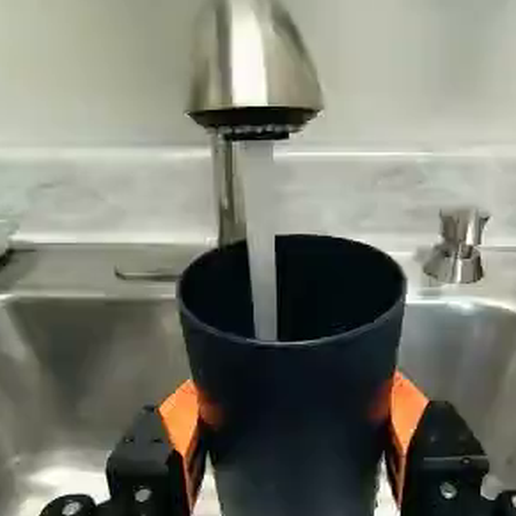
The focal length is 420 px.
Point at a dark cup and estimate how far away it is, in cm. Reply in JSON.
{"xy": [297, 405], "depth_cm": 11.5}
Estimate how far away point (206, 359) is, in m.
0.12
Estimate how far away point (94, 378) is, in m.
0.42
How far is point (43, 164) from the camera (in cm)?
45.1
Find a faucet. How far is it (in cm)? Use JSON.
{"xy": [258, 91], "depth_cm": 14.0}
